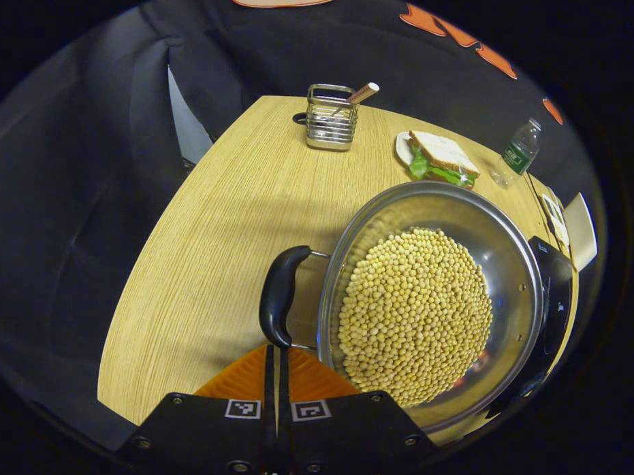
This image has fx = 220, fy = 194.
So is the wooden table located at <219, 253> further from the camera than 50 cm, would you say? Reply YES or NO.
NO
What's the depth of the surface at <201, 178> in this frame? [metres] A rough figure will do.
0.27 m
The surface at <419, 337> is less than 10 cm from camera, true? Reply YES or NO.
NO
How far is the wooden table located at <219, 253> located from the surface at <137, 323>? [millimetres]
133 mm
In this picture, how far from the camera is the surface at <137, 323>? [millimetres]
154 mm
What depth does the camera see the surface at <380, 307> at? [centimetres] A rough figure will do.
19 cm
